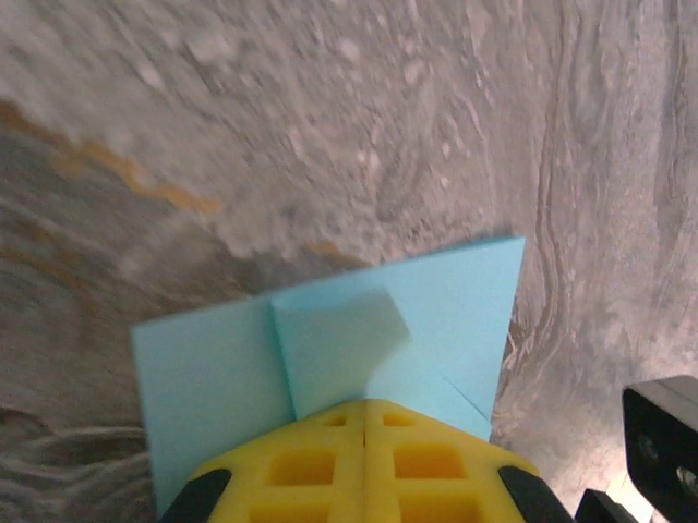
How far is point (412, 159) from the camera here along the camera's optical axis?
0.278ft

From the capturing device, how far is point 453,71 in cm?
8.6

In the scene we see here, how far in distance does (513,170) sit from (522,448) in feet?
0.383

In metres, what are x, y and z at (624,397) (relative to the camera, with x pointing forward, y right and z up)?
(0.151, 0.097, -0.048)

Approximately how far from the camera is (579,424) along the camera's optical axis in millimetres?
215

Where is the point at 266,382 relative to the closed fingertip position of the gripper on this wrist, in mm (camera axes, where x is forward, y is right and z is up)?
(-18, -17, 14)

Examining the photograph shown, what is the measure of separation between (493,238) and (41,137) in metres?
0.097

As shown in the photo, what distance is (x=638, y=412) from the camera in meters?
0.146

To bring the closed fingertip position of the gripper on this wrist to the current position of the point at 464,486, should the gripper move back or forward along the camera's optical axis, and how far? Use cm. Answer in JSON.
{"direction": "back", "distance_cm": 3.4}

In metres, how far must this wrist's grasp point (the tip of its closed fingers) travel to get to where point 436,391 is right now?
0.029

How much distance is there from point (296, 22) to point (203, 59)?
16mm

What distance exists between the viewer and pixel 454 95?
0.088 m

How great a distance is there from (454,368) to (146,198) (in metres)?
0.091

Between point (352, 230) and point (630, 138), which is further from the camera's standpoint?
point (630, 138)

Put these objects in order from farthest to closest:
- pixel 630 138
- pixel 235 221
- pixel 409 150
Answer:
1. pixel 630 138
2. pixel 409 150
3. pixel 235 221

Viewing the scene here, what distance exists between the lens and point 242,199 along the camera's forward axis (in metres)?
0.063

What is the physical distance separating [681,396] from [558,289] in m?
0.050

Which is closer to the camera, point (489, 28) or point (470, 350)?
point (489, 28)

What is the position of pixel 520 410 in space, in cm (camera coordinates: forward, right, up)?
(15.6, 6.1, -5.5)

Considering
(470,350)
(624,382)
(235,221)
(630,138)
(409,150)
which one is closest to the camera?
(235,221)

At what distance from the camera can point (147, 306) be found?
0.190 feet

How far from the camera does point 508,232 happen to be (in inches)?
4.60

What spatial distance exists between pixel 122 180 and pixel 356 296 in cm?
4.7

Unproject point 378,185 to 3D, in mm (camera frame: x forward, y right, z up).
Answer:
(81, 5, 14)

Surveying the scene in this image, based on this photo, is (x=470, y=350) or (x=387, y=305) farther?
(x=470, y=350)

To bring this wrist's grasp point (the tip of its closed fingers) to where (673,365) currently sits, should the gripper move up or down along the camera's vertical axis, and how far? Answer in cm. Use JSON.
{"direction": "down", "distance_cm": 5.3}

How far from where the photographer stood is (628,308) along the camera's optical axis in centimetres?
21.9
